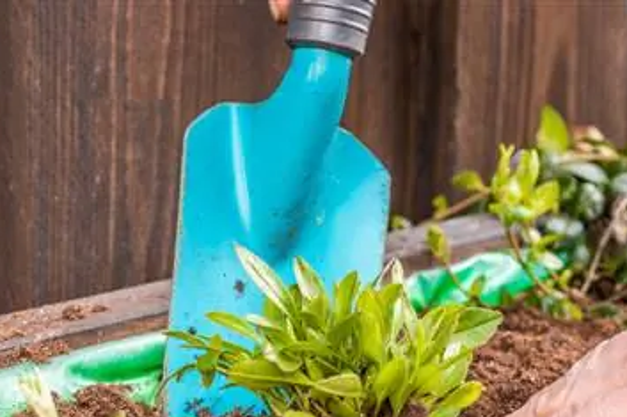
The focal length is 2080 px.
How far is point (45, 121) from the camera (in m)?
0.934
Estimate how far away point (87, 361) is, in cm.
83.6
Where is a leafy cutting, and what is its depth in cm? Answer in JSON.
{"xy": [343, 357], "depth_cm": 73.2}
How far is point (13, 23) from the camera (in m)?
0.920
